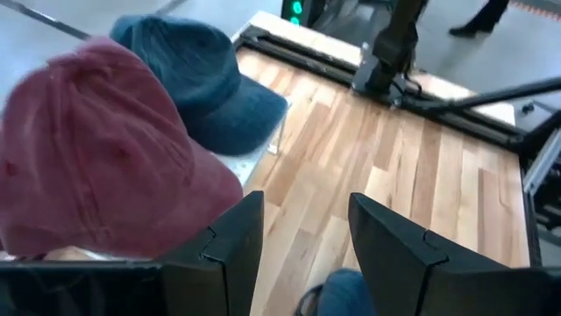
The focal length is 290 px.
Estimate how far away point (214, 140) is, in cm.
38.3
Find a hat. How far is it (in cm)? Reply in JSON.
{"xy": [232, 111], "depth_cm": 38.7}
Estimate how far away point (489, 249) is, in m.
0.521
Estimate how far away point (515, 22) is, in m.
3.137
